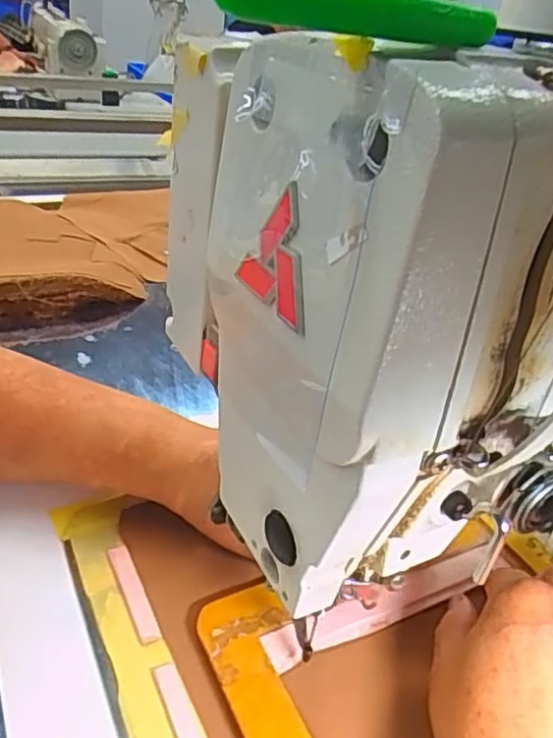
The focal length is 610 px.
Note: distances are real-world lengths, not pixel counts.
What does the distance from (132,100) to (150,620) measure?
194.8 cm

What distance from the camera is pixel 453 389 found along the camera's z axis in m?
0.151

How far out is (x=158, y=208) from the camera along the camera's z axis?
77.4cm

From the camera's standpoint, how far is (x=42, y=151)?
102.8 cm

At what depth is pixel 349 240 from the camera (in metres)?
0.137

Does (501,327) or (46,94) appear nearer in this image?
(501,327)

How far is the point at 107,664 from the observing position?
27.5 cm

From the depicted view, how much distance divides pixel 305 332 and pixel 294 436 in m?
0.040

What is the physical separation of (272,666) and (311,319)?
0.194 meters

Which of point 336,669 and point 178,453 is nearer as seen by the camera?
point 336,669

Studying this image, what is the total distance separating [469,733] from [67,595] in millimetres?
188

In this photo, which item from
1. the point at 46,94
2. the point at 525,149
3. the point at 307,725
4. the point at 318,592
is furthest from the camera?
the point at 46,94

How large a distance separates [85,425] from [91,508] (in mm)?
64

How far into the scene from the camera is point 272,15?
110 mm

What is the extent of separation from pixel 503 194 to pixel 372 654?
0.775ft

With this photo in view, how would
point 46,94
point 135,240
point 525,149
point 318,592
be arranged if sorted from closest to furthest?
point 525,149 → point 318,592 → point 135,240 → point 46,94

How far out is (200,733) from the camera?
0.254m

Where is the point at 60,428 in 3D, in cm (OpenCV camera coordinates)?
(-11.0, 3.0, 30.8)

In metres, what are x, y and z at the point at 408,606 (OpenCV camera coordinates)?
(0.067, 0.121, 0.316)

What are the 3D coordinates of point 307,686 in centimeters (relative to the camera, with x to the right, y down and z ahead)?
(1.4, 14.1, 27.6)

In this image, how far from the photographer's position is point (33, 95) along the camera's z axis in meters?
1.771

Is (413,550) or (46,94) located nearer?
(413,550)

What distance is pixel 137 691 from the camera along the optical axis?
0.267 m
